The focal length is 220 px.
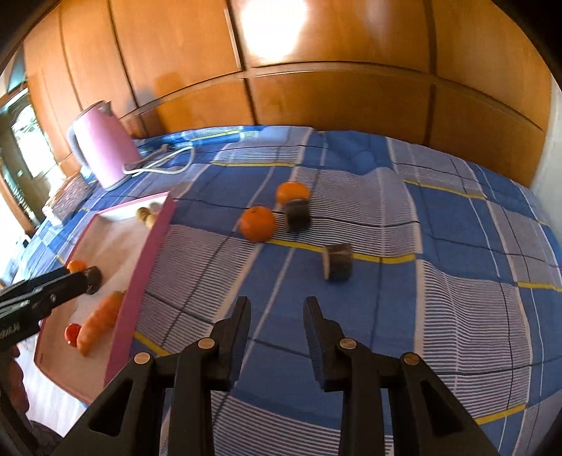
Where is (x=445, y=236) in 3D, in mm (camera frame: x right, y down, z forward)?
(201, -9, 200)

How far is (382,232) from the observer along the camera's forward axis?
0.716 ft

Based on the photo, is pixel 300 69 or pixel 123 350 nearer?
pixel 123 350

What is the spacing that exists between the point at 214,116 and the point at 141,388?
0.555 metres

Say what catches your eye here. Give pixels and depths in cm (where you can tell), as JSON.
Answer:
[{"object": "small red tomato", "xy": [72, 333]}, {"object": "carrot", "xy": [100, 321], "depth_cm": 15.9}, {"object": "pink-rimmed white tray", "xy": [148, 253], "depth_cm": 22.1}]

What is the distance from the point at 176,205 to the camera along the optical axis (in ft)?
1.012

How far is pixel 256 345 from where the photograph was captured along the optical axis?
160 millimetres

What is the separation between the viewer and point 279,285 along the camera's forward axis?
198mm

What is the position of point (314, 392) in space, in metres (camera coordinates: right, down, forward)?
(0.027, 0.107, 0.128)

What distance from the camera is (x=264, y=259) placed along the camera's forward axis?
222 mm

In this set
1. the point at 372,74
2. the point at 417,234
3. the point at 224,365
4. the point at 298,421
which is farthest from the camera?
the point at 372,74

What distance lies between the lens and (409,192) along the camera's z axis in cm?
23.7

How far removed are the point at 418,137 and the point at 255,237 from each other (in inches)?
15.98

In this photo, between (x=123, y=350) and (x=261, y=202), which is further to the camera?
(x=261, y=202)

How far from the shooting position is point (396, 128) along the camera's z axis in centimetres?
34.9

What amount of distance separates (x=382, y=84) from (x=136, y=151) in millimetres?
605

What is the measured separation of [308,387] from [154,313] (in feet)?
0.530

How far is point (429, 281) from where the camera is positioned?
157 millimetres
